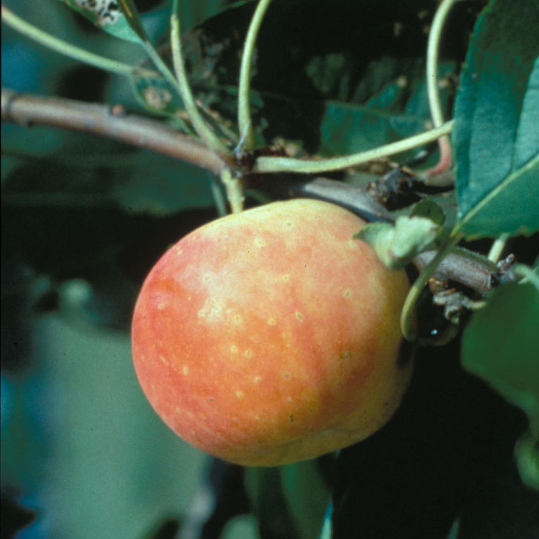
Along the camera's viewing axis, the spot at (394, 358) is 0.261 m out.
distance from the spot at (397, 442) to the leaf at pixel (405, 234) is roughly 0.107 m
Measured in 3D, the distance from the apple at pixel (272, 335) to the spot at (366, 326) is 0.025 m.
